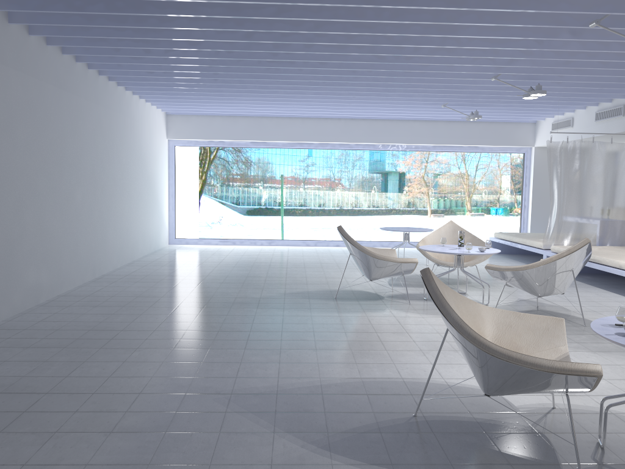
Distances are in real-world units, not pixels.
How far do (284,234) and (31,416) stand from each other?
9564mm

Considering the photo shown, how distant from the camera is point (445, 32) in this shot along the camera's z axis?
4.62 m

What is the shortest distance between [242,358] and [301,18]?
2615 mm

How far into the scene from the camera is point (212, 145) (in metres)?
10.3

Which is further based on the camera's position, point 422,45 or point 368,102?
point 368,102

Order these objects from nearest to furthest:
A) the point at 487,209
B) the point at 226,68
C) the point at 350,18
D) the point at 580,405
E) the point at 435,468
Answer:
the point at 435,468
the point at 580,405
the point at 350,18
the point at 226,68
the point at 487,209

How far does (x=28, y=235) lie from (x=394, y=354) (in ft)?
11.3

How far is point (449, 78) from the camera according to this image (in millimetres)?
6394

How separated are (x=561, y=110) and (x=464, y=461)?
8.06 metres

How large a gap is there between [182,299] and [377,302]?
1956mm

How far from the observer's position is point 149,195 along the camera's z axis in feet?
29.5

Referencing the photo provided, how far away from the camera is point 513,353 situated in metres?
2.19

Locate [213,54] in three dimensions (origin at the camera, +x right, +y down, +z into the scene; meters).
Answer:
(-1.02, -1.86, 5.59)

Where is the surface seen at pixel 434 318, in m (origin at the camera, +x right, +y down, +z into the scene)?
(1.08, 0.75, 4.82)

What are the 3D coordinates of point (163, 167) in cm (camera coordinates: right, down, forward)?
(-273, -123, 995)

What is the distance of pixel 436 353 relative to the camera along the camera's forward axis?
3.79 m

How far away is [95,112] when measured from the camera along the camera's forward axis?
21.3 ft

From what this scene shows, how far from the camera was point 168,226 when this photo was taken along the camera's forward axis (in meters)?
10.4

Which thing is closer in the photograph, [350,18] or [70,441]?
[70,441]

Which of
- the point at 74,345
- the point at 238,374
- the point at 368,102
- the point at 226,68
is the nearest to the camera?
the point at 238,374

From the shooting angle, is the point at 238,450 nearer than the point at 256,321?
Yes

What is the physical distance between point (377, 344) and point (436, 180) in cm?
874

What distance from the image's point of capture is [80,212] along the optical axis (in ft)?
20.0
